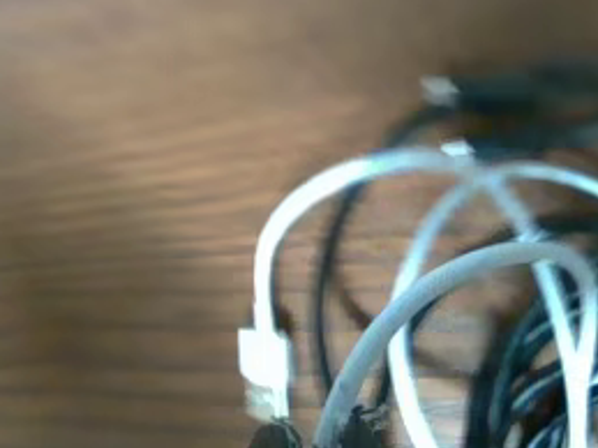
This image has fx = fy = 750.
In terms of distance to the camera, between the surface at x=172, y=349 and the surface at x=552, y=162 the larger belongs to the surface at x=172, y=349.
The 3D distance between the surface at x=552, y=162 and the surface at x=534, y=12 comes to 4.0 cm.
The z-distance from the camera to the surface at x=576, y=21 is 19.4 cm.
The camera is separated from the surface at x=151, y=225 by 24.1 cm.
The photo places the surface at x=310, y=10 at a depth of 22.3 cm.
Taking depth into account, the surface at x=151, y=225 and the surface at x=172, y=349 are 4.0 cm apart.
